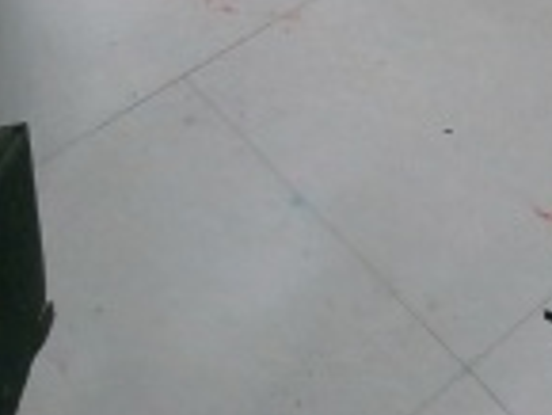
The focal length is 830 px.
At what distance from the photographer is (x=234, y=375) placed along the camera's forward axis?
16.0 cm

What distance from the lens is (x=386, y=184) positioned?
185 millimetres

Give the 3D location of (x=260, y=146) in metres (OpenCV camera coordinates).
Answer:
(-0.004, -0.014, 0.189)

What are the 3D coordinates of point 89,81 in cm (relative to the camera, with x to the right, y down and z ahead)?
(-4.4, -2.9, 19.6)

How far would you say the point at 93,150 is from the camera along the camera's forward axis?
186 millimetres

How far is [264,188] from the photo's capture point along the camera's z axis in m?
0.183

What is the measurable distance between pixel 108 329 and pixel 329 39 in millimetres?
90

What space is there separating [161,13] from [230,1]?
0.017 m

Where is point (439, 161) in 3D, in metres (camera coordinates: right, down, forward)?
(0.037, -0.010, 0.188)

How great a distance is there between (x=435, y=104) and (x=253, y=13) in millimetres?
51

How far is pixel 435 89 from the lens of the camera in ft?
0.653

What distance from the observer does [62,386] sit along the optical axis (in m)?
0.157

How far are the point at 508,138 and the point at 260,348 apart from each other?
7.7cm

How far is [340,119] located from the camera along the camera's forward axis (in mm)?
193

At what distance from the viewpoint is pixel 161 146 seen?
0.615 feet

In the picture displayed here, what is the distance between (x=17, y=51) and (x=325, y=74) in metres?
0.074

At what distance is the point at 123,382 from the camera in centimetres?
15.8

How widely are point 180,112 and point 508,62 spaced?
3.15 inches
